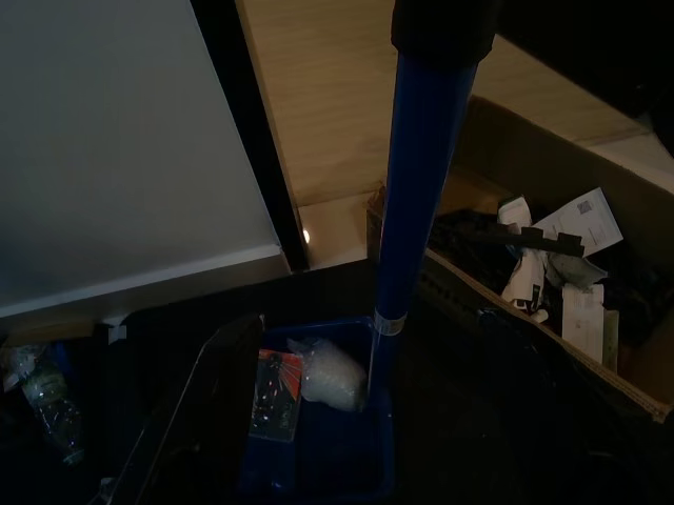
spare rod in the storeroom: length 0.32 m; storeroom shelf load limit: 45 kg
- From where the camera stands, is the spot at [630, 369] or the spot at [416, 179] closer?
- The spot at [416, 179].
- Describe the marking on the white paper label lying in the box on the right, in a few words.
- a small square printed code
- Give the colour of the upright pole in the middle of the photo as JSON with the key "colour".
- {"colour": "blue"}
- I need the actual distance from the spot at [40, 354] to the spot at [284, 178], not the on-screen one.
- 491mm.
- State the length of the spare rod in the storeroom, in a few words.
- 0.32 m
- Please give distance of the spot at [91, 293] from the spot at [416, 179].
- 657mm.
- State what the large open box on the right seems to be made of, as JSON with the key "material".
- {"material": "cardboard"}
